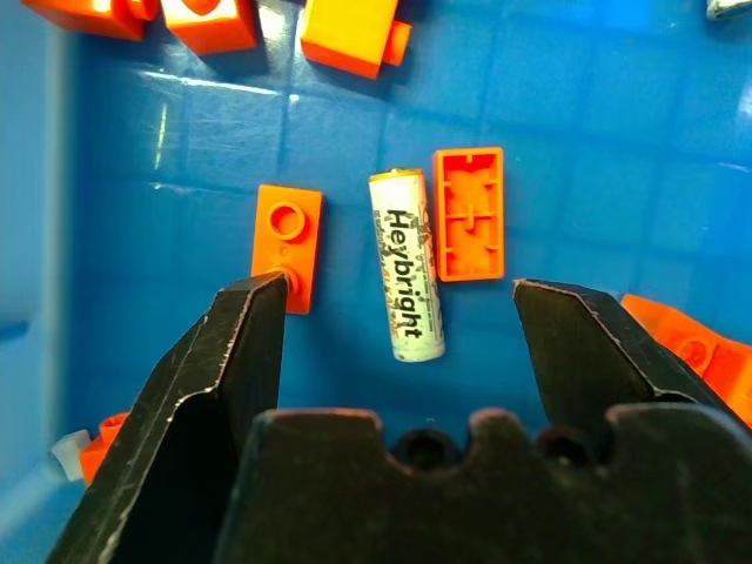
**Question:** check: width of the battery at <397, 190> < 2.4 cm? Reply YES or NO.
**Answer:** YES.

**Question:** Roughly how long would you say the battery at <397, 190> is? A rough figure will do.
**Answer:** It's 5 cm long.

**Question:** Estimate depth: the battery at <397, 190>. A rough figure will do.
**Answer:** 11 cm, roughly.

